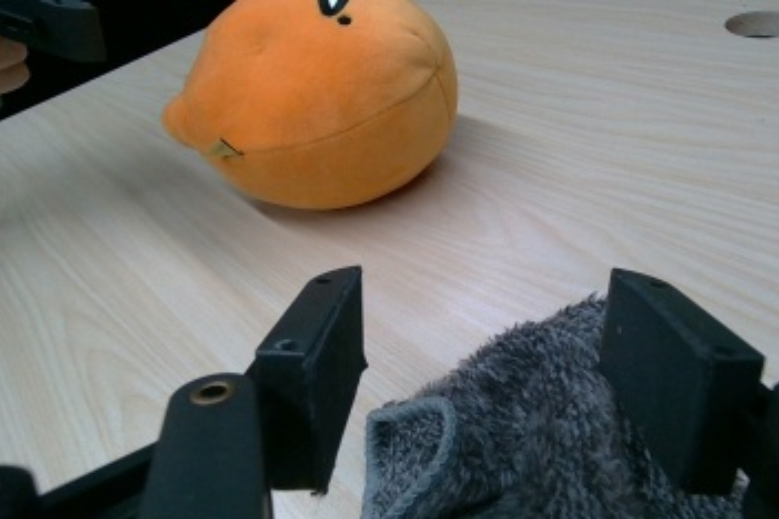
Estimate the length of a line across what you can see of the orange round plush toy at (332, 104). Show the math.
Actual size: about 14.4 cm
Endpoints: (169, 104), (456, 104)
Size in pixels = 456 - 169 = 287 px
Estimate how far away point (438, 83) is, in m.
0.232
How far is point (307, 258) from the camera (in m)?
0.252
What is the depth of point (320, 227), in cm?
26.8
